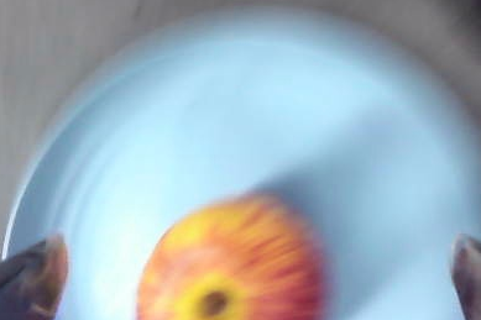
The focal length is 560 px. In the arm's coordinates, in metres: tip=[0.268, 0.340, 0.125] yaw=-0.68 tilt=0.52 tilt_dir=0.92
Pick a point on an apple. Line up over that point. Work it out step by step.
Apple: pixel (233, 286)
Where the gripper would land: (264, 244)
Offset right in the picture ≈ -0.010 m
Offset up in the picture ≈ -0.013 m
Picture right, in the arm's axes = (cos(yaw), sin(yaw)) = (cos(-0.68), sin(-0.68)) = (0.778, -0.629)
Picture up, in the arm's axes = (-sin(yaw), cos(yaw)) = (0.629, 0.778)
Move = offset right × picture right + offset up × picture up = -0.010 × (0.778, -0.629) + (-0.013) × (0.629, 0.778) = (-0.016, -0.004) m
Goal = tip + move = (0.268, 0.340) + (-0.016, -0.004) = (0.252, 0.336) m
Length of the move = √((-0.016)² + (-0.004)²) = 0.016 m
Lined up to begin with (within 0.02 m)? 0.016 < 0.02, so yes
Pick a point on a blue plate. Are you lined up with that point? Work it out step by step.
Blue plate: pixel (226, 104)
Where the gripper would land: (264, 244)
Offset right in the picture ≈ -0.019 m
Offset up in the picture ≈ 0.060 m
Picture right, in the arm's axes = (cos(yaw), sin(yaw)) = (cos(-0.68), sin(-0.68)) = (0.778, -0.629)
Picture up, in the arm's axes = (-sin(yaw), cos(yaw)) = (0.629, 0.778)
Move = offset right × picture right + offset up × picture up = -0.019 × (0.778, -0.629) + 0.060 × (0.629, 0.778) = (0.023, 0.059) m
Goal = tip + move = (0.268, 0.340) + (0.023, 0.059) = (0.291, 0.399) m
Length of the move = √(0.023² + 0.059²) = 0.063 m
Lined up (within 0.02 m)? 0.063 ≥ 0.02, so no
